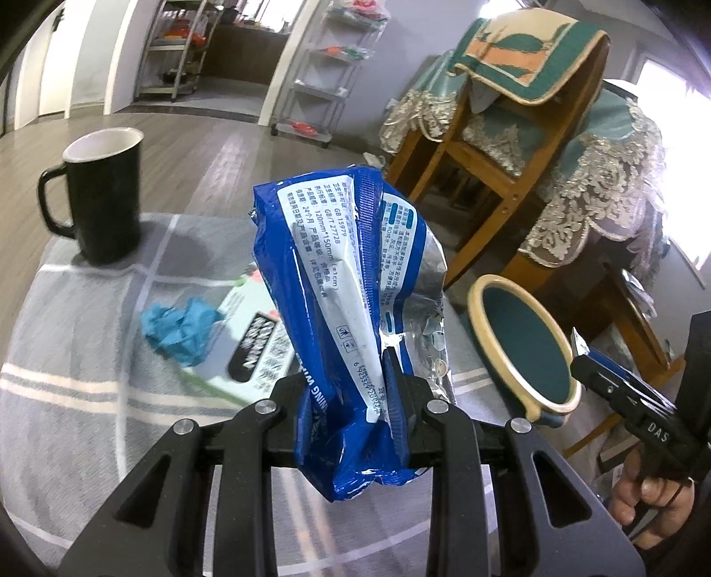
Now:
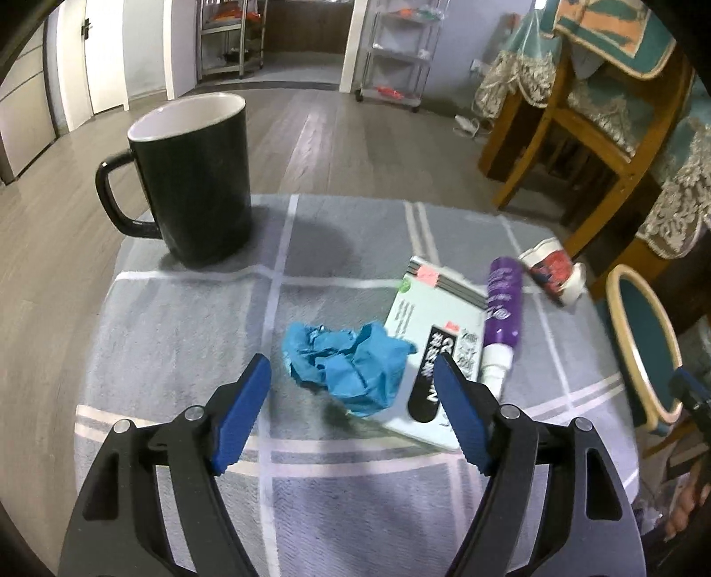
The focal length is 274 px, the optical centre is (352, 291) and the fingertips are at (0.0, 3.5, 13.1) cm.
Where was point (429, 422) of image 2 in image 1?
[244, 383]
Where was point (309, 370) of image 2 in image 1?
[151, 329]
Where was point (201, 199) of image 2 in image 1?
[104, 211]
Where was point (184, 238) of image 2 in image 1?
[91, 241]
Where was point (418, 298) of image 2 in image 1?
[249, 291]
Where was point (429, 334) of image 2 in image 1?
[253, 318]
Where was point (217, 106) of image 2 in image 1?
[123, 139]
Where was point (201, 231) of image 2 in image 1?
[102, 235]
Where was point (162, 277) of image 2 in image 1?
[72, 270]
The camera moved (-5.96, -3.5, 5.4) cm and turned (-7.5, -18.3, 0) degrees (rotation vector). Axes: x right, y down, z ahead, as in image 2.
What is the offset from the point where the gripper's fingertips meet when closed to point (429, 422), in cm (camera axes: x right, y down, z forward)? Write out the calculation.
Match in image 1: (244, 383)
Lens distortion: too large to triangulate
Depth: about 13.8 cm
Right of the camera: about 4.4 cm
Down from the camera: about 7.4 cm
Offset = (right, down, depth) - fingertips = (4.4, 7.4, 13.8) - (0.0, 3.5, 13.1) = (4.4, 3.9, 0.7) cm
Between the fingers? no
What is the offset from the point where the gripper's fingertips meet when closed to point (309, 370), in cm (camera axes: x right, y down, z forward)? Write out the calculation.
Match in image 1: (151, 329)
Lens distortion: too large to triangulate
Depth: about 13.5 cm
Right of the camera: about -2.2 cm
Down from the camera: about 4.1 cm
Offset = (right, down, depth) - fingertips = (-2.2, 4.1, 13.5) - (0.0, 3.5, 13.1) = (-2.2, 0.6, 0.4) cm
Between the fingers? maybe
